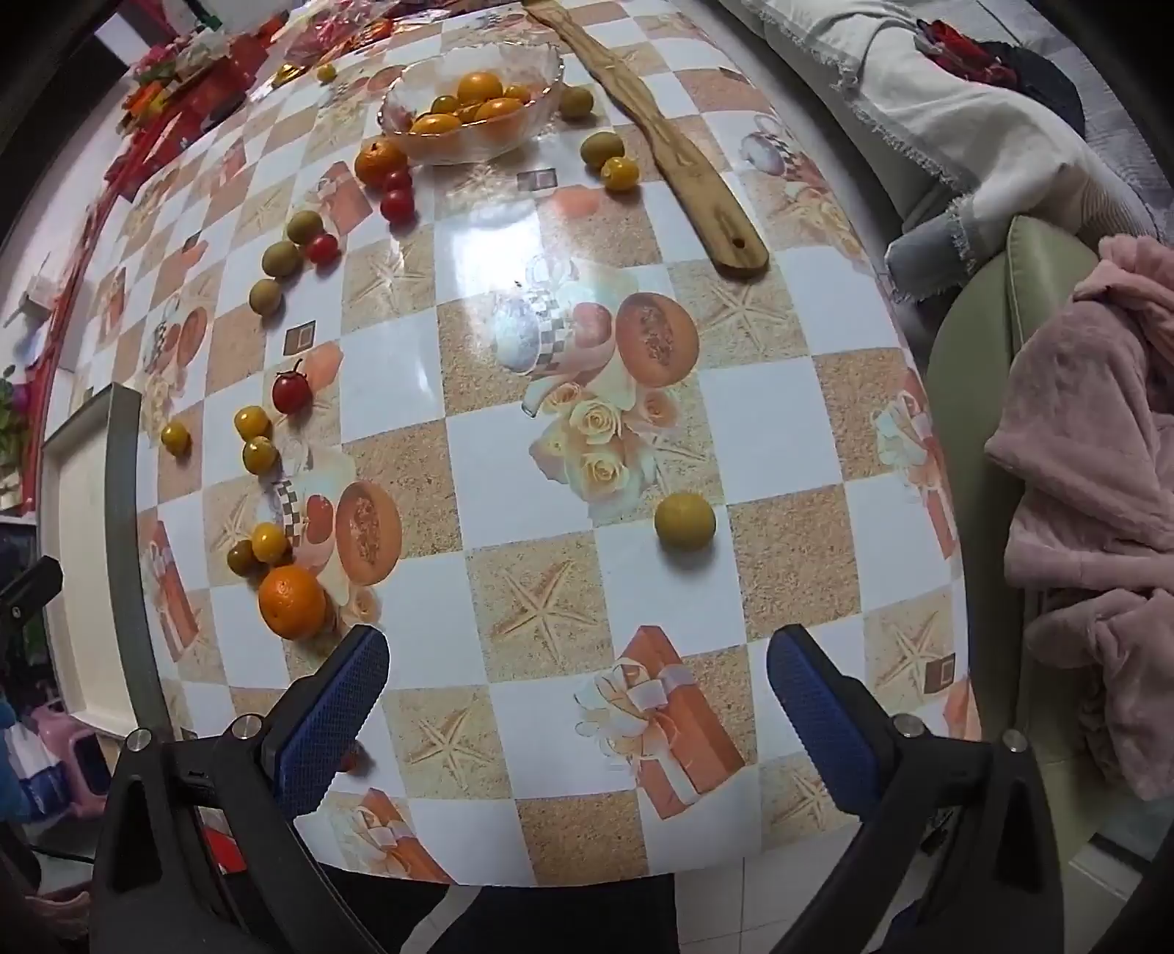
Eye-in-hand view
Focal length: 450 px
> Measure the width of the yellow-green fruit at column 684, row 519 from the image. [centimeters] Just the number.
2.7
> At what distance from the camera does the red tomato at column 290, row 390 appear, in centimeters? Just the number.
21.0
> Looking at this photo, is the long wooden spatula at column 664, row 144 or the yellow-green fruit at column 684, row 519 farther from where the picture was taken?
long wooden spatula
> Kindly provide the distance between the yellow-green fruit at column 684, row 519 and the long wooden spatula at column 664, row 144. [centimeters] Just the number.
23.3
